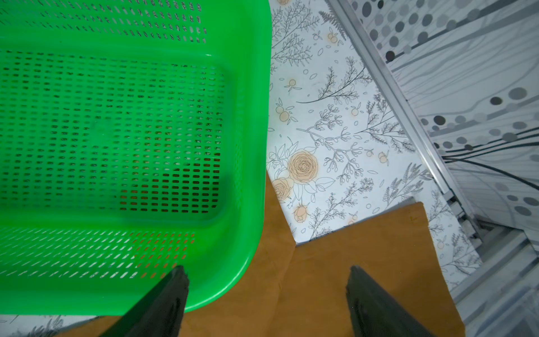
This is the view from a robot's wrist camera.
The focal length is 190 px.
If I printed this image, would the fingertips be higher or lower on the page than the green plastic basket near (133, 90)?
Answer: The fingertips are lower in the image.
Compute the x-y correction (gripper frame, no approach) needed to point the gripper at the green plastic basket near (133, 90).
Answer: You'd move 16.7cm left and 6.4cm up.
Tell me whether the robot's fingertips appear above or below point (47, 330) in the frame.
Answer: The robot's fingertips appear above point (47, 330) in the frame.
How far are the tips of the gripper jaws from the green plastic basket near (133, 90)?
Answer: 25.8cm away.
